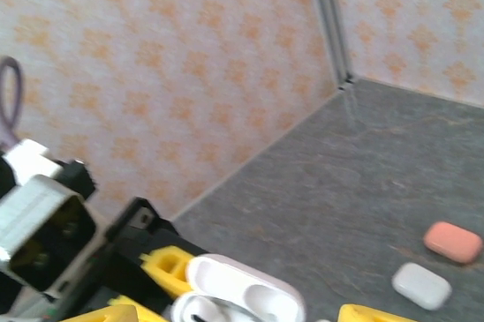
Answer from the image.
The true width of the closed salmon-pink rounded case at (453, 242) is 1.7 inches.
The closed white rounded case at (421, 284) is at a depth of 16.4 inches.
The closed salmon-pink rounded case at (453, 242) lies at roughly 17.2 inches from the camera.
